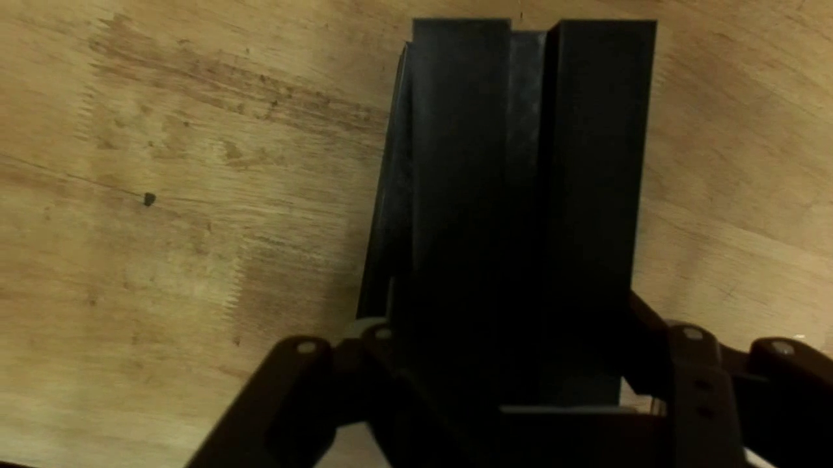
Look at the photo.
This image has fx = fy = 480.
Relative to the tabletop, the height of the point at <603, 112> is 9.9 cm.
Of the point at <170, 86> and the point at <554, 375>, the point at <554, 375> is higher.
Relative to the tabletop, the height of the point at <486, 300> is 9.4 cm.
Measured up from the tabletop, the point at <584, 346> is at 9.8 cm.
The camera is 22.9 cm above the tabletop.
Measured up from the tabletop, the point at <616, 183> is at 9.9 cm.
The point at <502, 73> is 9.7 cm above the tabletop.
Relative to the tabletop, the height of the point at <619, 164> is 9.9 cm.
